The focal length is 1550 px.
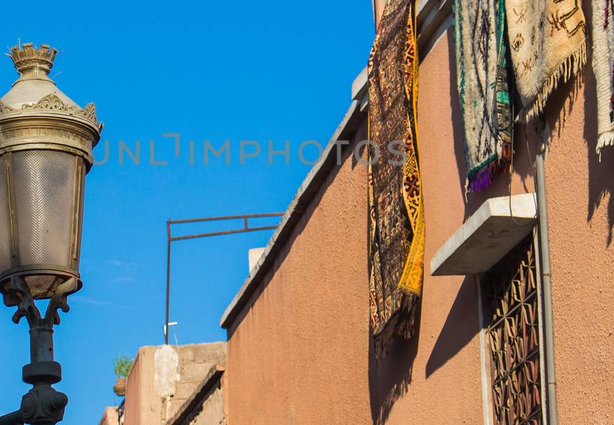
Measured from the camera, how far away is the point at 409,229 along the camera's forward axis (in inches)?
363

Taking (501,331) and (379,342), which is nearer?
(501,331)

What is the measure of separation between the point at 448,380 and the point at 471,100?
5.39ft

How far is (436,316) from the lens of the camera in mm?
8999

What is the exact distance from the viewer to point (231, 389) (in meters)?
14.5

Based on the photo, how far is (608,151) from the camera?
22.1 feet

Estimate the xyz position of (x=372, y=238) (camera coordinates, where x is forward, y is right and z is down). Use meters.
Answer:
(9.88, 0.41, 0.17)

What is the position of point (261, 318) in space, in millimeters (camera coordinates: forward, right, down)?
(13489, -399, 923)

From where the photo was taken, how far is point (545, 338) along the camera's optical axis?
24.1 ft

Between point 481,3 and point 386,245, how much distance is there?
213cm

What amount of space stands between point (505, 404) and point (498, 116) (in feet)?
4.77

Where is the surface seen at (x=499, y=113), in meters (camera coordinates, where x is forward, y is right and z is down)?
(7.73, 0.96, -0.50)

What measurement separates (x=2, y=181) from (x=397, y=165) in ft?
17.3

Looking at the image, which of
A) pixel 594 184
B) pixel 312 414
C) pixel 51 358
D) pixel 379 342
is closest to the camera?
pixel 51 358

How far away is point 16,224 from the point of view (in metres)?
4.35

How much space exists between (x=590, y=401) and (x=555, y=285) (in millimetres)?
689

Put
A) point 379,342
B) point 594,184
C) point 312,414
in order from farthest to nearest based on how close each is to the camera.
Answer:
point 312,414 → point 379,342 → point 594,184

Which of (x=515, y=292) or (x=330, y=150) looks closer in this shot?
(x=515, y=292)

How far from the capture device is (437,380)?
8.93 meters

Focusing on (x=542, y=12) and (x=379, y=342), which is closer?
(x=542, y=12)

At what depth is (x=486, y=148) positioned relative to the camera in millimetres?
7974

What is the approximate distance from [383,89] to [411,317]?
1.50 m

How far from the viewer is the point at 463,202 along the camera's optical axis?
855cm
